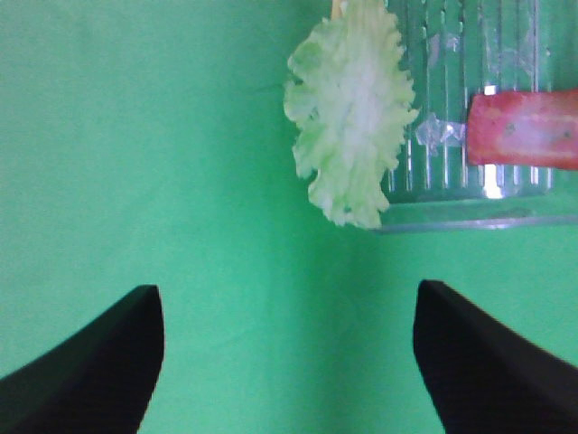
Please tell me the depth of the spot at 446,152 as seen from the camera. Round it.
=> ~27 cm
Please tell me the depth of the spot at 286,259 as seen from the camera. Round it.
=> ~28 cm
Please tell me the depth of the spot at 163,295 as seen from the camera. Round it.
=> ~28 cm
